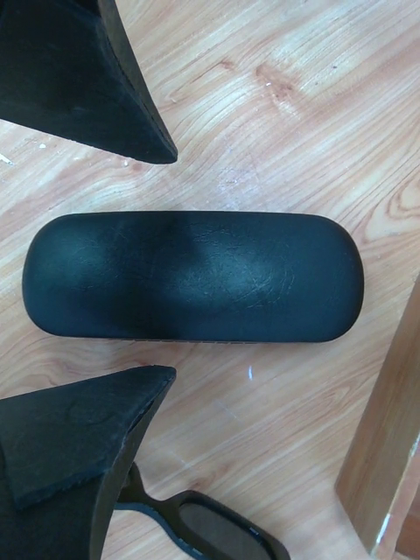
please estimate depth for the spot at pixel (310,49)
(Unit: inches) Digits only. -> 7.6
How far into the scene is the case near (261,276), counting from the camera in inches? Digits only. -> 5.8
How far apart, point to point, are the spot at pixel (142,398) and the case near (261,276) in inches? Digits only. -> 2.8
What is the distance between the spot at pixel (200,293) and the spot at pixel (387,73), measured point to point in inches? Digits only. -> 6.4
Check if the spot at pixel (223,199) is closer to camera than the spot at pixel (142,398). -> no
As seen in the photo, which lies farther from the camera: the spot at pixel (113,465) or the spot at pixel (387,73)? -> spot at pixel (387,73)
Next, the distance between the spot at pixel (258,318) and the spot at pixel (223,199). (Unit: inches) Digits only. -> 2.9
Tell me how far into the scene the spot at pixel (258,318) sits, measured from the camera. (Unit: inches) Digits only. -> 5.7
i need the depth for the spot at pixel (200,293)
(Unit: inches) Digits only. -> 5.8
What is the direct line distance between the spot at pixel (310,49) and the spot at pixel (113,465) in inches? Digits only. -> 8.7
